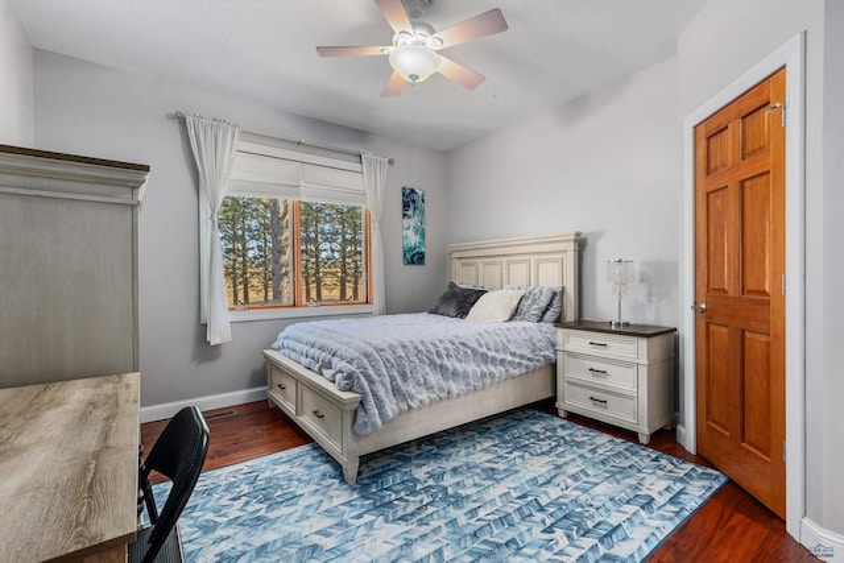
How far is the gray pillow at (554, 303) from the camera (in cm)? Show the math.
Opposite edges: (561, 286), (548, 323)
True span ≈ 33.9 cm
Span in the image = sqrt((561 - 548)^2 + (323 - 286)^2) = 39 px
Focal length ≈ 390 px
Depth = focal length * true span / span in the image = 390 * 33.9 / 39 = 339.0 cm
